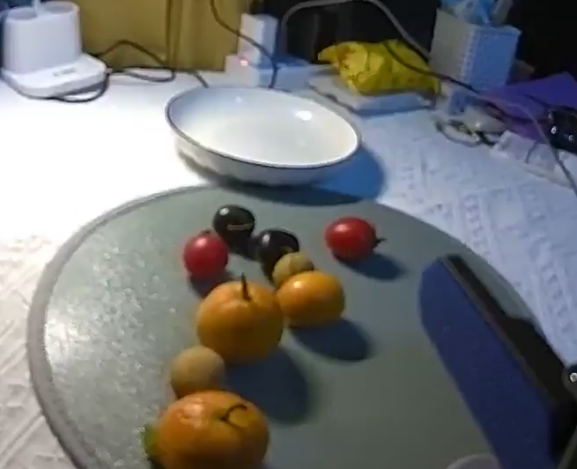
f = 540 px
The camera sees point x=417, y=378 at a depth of 28.8 cm.
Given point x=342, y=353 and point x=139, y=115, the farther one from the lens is point x=139, y=115.
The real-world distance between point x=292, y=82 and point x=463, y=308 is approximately 58.2 cm.
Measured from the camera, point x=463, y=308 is 10.2 cm away.
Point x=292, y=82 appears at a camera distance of 64.7 cm.
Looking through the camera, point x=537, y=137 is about 57.1 cm away.
